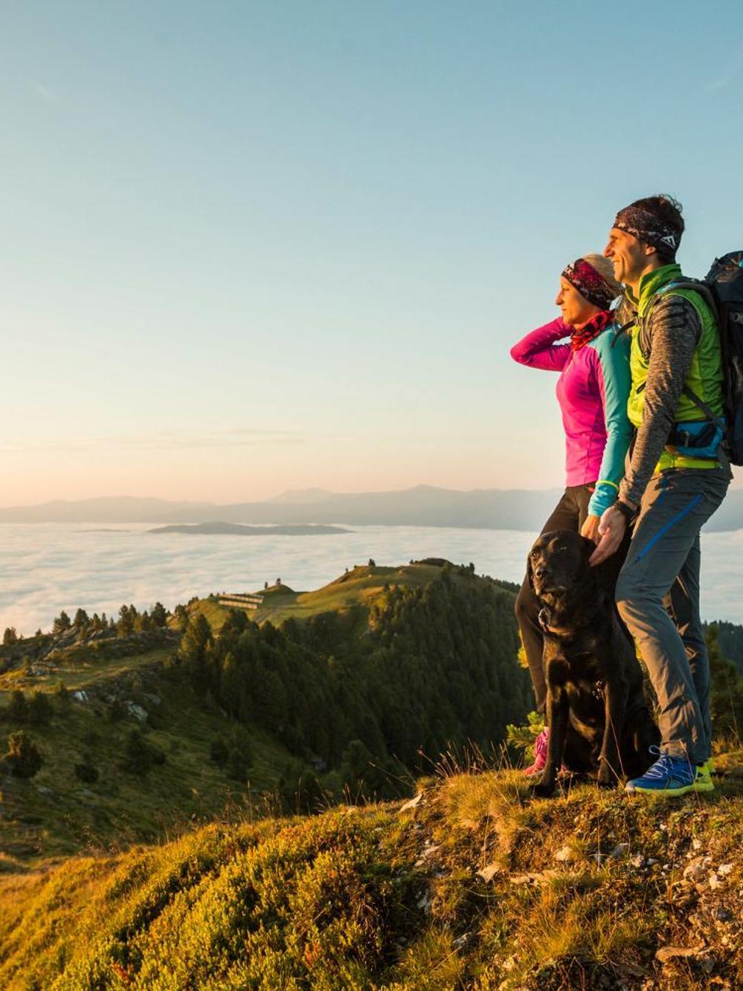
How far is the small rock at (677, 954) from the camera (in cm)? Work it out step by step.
Edges: (654, 954), (705, 953)
Actual size ≈ 27.6 cm
Apparent size = √((705 - 654)² + (954 - 953)²) = 51 px
Focal length ≈ 680 px
Depth = focal length · actual size / apparent size = 680 · 27.6 / 51 = 368.0 cm
